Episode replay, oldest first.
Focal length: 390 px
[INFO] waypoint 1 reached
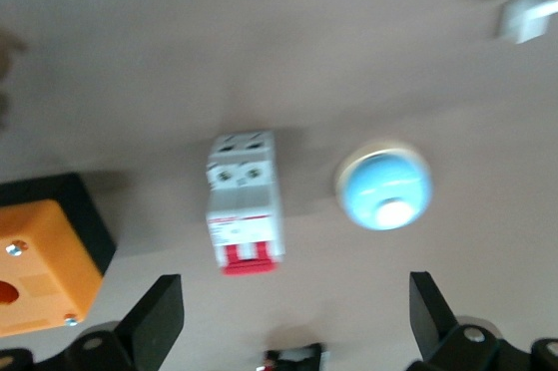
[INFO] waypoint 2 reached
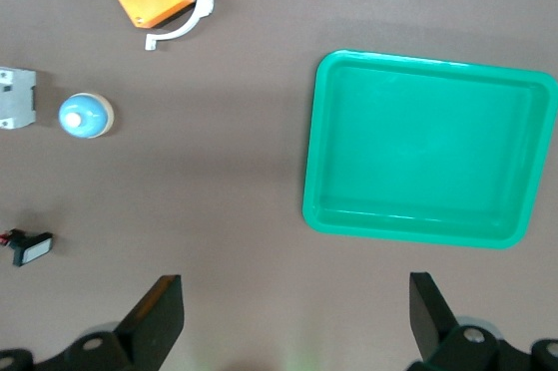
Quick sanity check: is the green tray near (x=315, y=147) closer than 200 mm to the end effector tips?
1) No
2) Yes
1

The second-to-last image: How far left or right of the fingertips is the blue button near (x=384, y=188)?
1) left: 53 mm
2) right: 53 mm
2

